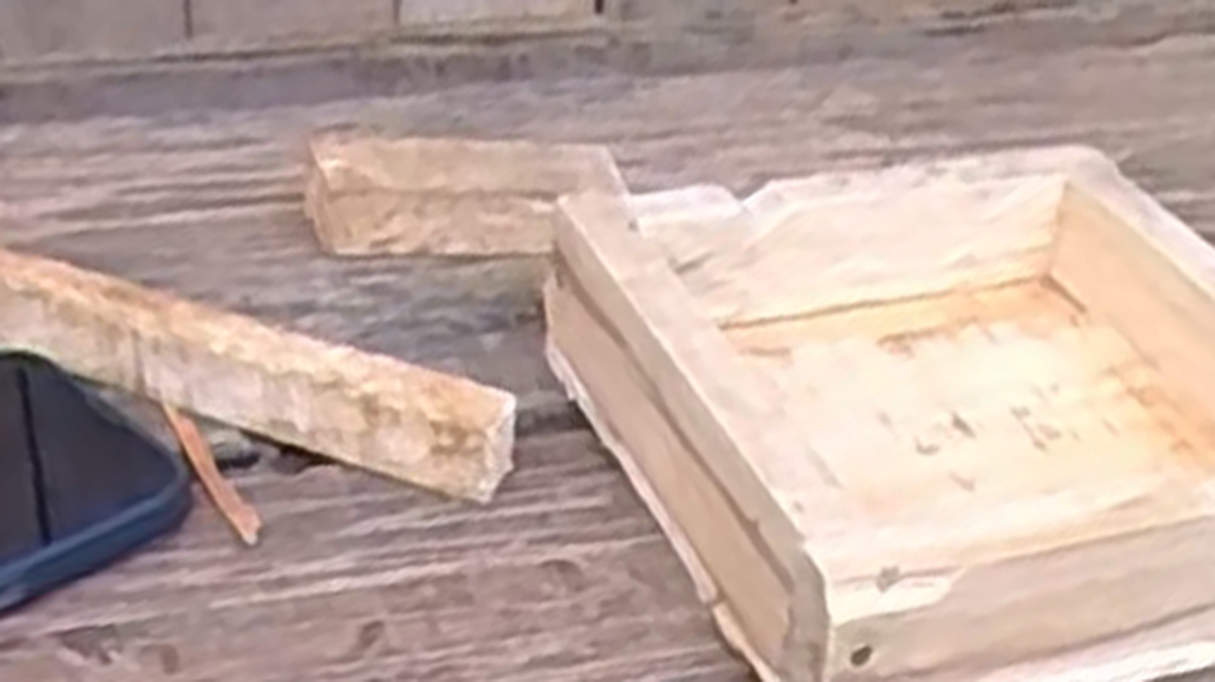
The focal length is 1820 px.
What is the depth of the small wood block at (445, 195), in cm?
49.3
